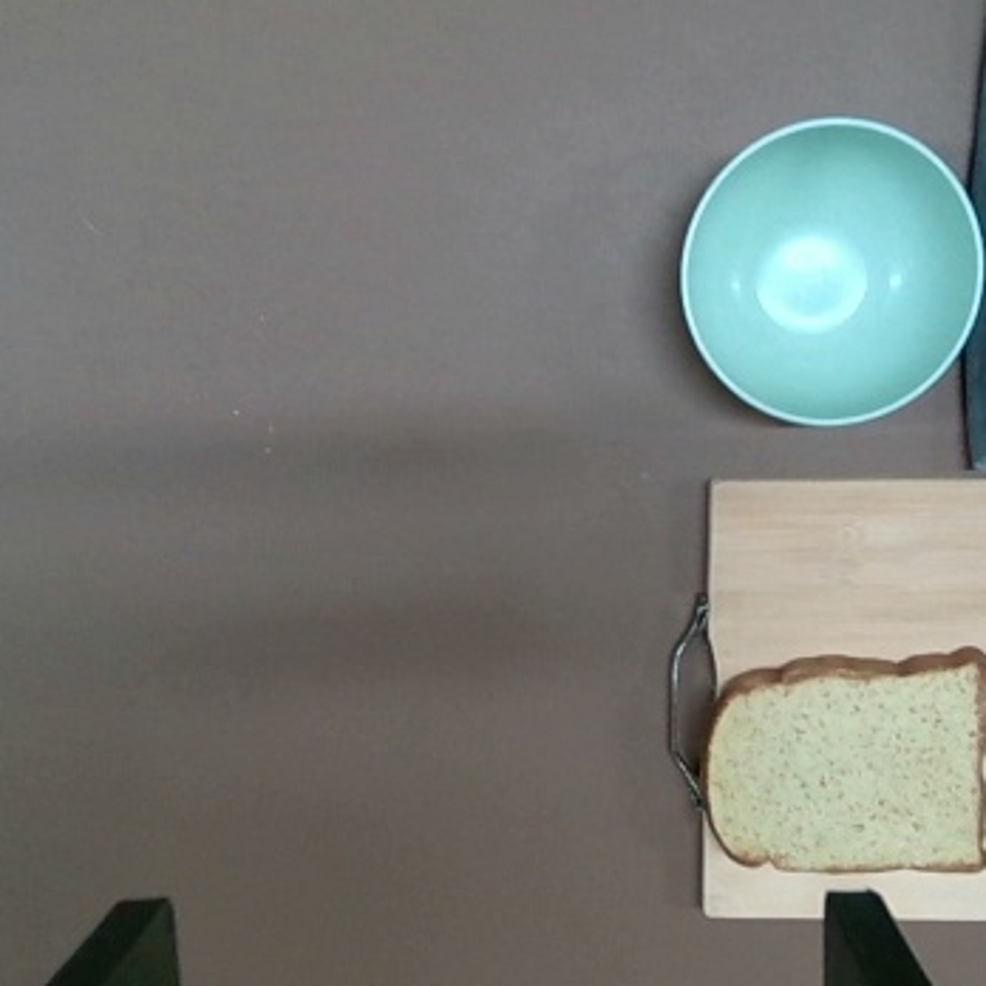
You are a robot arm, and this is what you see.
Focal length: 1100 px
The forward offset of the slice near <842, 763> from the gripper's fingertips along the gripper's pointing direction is 14.7in.
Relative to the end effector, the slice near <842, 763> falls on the right.
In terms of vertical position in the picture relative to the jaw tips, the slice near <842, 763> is further up.
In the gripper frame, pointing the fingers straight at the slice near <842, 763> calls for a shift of 5.8in to the right and 4.4in down.
